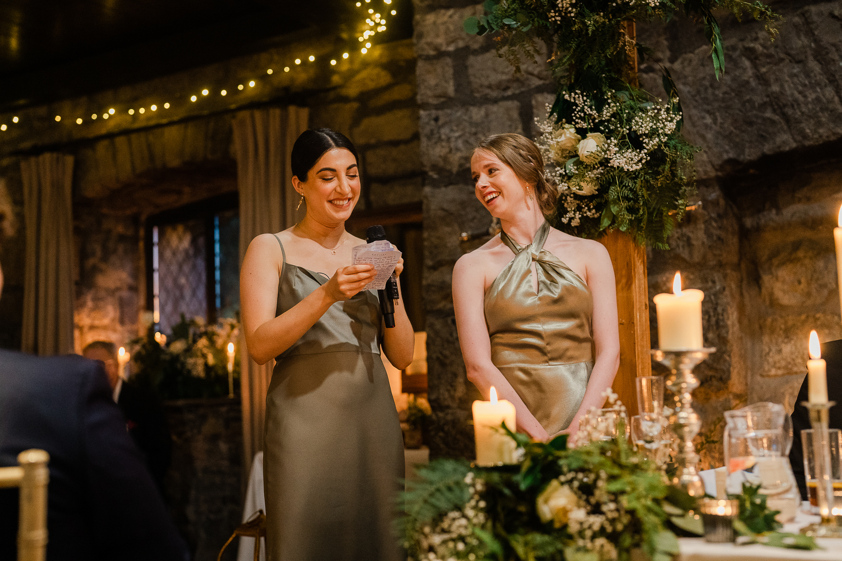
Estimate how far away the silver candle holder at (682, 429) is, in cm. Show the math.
Edges: (689, 350), (689, 494)
Physical span: about 24.1 cm
Span in the image = 494 - 350 = 144 px
Focal length: about 770 px
Depth = focal length * physical span / span in the image = 770 * 24.1 / 144 = 128.9 cm
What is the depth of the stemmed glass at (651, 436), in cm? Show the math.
Edges: (659, 415), (659, 464)
Physical span: about 9.1 cm
Span in the image = 464 - 415 = 49 px
Depth = focal length * physical span / span in the image = 770 * 9.1 / 49 = 143.0 cm
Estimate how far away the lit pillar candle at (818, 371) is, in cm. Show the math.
Edges: (814, 329), (817, 403)
Physical span: about 12.2 cm
Span in the image = sqrt((817 - 814)^2 + (403 - 329)^2) = 74 px
Depth = focal length * physical span / span in the image = 770 * 12.2 / 74 = 126.9 cm
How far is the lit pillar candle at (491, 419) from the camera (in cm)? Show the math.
Edges: (491, 386), (498, 465)
Physical span: about 12.8 cm
Span in the image = sqrt((498 - 491)^2 + (465 - 386)^2) = 79 px
Depth = focal length * physical span / span in the image = 770 * 12.8 / 79 = 124.8 cm
